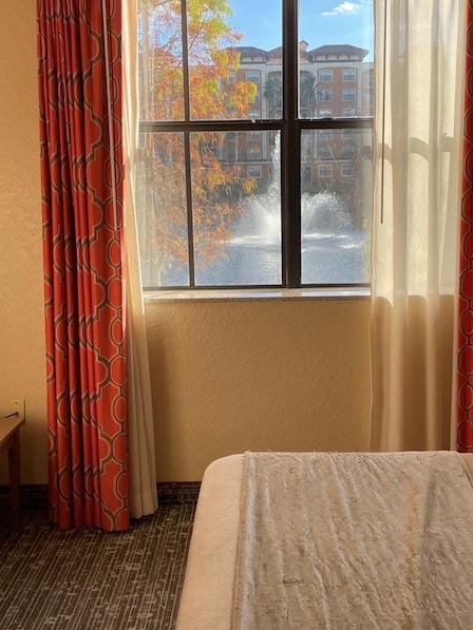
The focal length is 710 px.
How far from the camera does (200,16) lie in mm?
2894

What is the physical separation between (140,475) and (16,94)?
1656 millimetres

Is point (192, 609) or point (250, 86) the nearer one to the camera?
point (192, 609)

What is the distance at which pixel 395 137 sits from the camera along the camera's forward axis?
2.82 metres

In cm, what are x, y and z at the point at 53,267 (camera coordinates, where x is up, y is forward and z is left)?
(19, 286, 73)

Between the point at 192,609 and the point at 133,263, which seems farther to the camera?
the point at 133,263

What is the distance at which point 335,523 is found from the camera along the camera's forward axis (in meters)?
1.79

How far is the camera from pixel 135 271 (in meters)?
2.96

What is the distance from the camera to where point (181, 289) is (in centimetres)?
314

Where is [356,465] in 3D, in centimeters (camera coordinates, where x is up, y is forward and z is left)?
(-43, 207, -34)

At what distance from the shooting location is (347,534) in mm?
1744

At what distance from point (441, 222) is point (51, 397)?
176 centimetres

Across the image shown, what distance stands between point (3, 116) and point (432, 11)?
1.77 metres

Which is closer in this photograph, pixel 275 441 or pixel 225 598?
pixel 225 598

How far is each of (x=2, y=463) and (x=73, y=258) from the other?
1019mm

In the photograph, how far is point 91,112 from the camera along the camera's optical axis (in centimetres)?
274

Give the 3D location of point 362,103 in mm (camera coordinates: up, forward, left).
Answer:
(890, 2942, -531)

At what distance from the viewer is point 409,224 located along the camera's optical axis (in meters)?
2.90

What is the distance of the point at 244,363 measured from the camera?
122 inches

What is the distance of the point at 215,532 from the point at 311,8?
214cm

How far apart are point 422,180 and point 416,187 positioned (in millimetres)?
36
